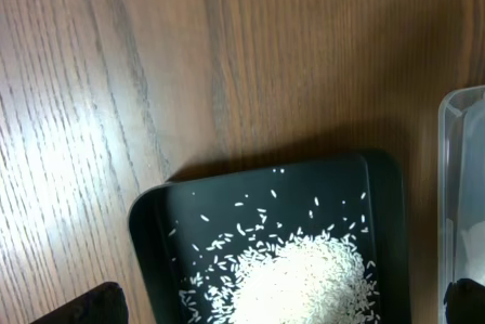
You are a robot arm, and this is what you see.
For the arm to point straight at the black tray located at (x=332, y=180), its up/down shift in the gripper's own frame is 55 millimetres down.
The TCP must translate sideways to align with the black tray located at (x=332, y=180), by 39 millimetres to the right.
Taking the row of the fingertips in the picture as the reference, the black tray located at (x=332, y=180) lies above it.
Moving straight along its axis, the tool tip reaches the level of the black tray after 179 millimetres.
